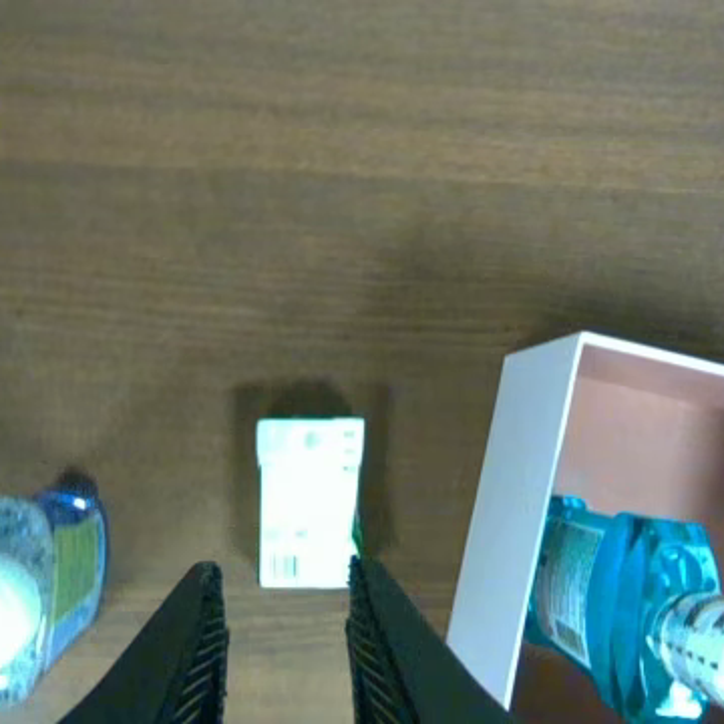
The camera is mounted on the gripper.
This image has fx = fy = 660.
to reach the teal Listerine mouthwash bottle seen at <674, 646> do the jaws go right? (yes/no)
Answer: yes
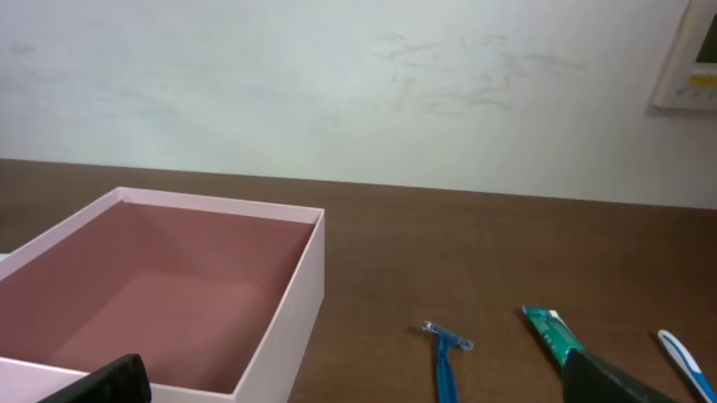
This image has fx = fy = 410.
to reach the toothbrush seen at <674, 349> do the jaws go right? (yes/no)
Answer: yes
